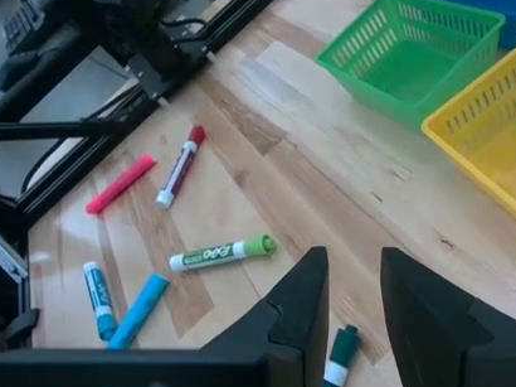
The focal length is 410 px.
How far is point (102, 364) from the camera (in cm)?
3.5
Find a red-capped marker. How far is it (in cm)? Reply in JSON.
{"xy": [169, 192], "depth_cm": 50.1}
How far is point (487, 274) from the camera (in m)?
0.285
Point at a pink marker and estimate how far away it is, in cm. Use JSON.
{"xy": [130, 175], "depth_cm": 57.3}
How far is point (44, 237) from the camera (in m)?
0.623
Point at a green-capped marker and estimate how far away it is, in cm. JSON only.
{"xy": [256, 246], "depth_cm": 38.2}
